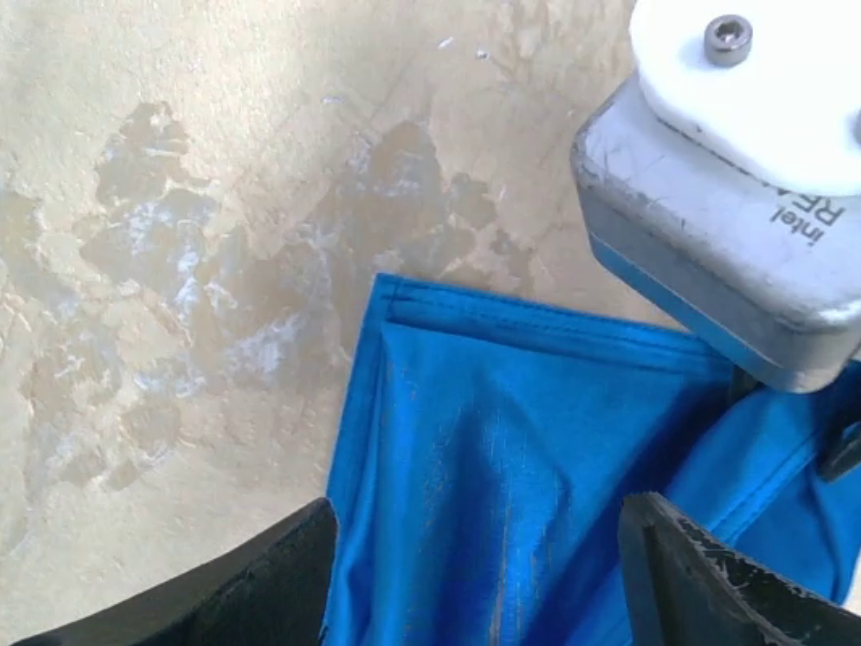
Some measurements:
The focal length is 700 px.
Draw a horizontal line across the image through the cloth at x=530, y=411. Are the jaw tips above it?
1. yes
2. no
2
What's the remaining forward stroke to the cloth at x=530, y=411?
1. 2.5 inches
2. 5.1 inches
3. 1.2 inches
1
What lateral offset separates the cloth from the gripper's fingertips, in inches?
0.4 inches right
